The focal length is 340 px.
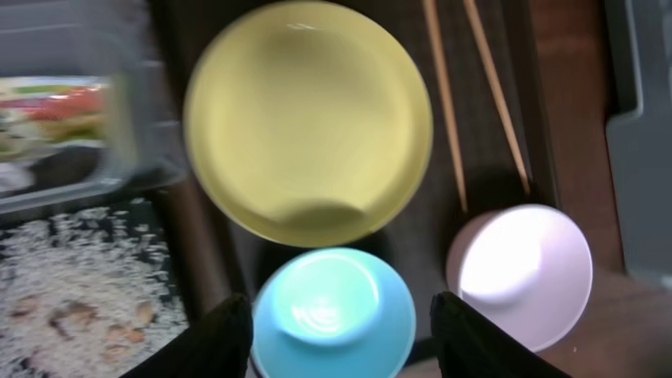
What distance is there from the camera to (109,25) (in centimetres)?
23.9

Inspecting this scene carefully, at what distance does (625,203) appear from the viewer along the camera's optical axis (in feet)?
1.054

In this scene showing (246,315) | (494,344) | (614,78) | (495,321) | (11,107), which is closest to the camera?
(494,344)

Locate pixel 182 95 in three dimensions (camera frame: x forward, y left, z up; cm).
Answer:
(25.5, 11.8, 7.1)

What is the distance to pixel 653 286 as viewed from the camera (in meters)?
0.344

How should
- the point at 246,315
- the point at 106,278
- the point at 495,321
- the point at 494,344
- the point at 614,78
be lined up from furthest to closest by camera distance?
the point at 614,78 → the point at 495,321 → the point at 106,278 → the point at 246,315 → the point at 494,344

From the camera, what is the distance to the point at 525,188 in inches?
12.18

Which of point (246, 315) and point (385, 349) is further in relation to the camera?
point (385, 349)

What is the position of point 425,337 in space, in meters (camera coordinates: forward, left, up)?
(0.306, -0.078, -0.133)

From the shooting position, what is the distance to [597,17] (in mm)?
312

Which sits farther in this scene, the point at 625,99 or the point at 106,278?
the point at 625,99

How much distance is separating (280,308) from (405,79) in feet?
0.688

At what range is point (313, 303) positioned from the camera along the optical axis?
285mm

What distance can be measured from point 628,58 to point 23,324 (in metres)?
0.531

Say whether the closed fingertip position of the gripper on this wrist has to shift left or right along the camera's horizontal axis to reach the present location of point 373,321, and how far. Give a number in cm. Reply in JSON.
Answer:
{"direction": "right", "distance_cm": 3.0}

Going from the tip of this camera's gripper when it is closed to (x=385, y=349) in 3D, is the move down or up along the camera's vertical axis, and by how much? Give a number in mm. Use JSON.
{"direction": "down", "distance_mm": 91}

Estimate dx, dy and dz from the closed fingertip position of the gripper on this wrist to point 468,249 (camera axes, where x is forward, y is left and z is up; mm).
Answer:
(162, -99, -11)

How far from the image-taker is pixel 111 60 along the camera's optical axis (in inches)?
9.46

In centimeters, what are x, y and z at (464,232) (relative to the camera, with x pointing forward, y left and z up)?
(29.1, -10.8, -3.7)

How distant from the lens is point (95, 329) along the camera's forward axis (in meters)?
0.257

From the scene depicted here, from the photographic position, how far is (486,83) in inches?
11.65

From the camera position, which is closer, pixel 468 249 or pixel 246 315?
pixel 246 315

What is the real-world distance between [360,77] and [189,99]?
0.131 m

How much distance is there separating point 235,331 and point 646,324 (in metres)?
0.443

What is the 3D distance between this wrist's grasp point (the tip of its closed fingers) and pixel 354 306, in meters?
0.204

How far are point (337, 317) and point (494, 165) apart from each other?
7.54 inches

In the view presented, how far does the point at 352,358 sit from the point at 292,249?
0.102 m
